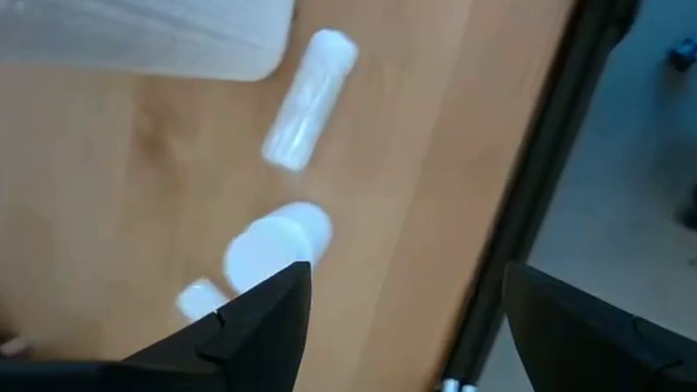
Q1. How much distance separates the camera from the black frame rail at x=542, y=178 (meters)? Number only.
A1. 0.228

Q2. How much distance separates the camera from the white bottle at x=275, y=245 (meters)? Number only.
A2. 0.188

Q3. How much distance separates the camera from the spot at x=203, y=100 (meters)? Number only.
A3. 0.256

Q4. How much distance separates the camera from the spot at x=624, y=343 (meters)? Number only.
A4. 0.061

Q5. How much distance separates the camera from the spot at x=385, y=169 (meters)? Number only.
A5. 0.244

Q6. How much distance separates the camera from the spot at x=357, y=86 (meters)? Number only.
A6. 0.238

